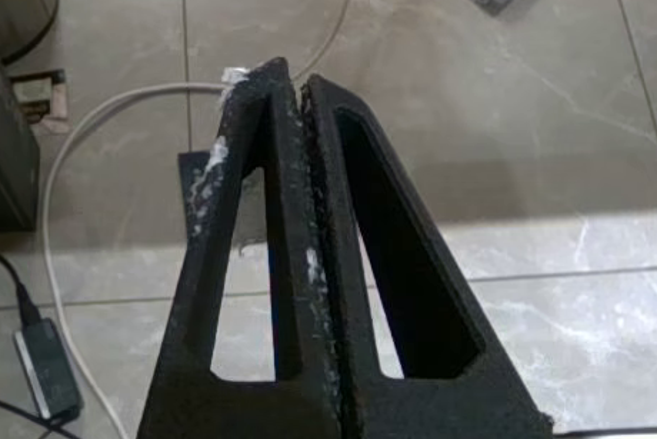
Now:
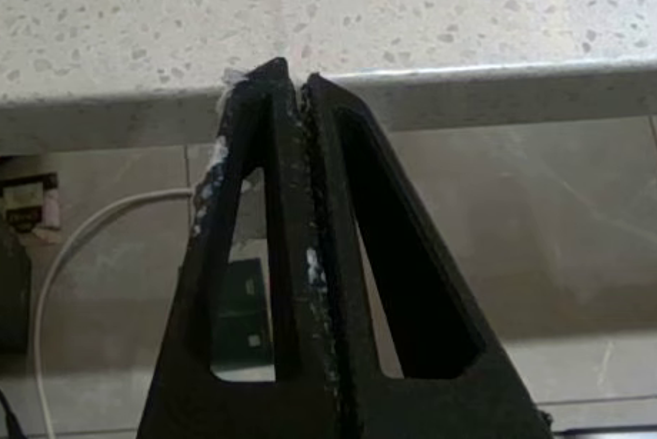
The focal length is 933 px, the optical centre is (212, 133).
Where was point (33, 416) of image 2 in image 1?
[41, 288]
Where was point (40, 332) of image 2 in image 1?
[48, 213]
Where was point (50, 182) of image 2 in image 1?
[58, 77]
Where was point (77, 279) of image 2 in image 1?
[83, 165]
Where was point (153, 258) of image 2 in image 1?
[155, 145]
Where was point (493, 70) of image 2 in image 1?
out of view
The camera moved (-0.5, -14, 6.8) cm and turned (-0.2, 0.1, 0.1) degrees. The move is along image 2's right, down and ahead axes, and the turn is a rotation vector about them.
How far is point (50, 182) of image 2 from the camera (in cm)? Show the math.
In image 1: (58, 77)
Lens distortion: small
With the camera's turn undone = (58, 77) rotated by (0.2, -0.1, -0.1) degrees = (56, 74)
Shift in y = 74 - 182 = -108 px
Pixels from centre = 74 - 133 = -59 px
Depth = (focal length * move down - pixels from centre * move ahead) / shift = (933 * (-14) - (-59) * 6.8) / (-108) = (-13062 - (-401.2)) / (-108) = -12660.8 / (-108) = 117.2 cm
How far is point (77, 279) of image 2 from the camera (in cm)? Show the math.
In image 1: (83, 165)
Lens distortion: small
With the camera's turn undone = (83, 165) rotated by (0.2, -0.1, -0.1) degrees = (81, 162)
Shift in y = 162 - 279 = -117 px
Pixels from centre = 162 - 133 = 29 px
Depth = (focal length * move down - pixels from centre * move ahead) / shift = (933 * (-14) - 29 * 6.8) / (-117) = (-13062 - 197.2) / (-117) = -13259.2 / (-117) = 113.3 cm
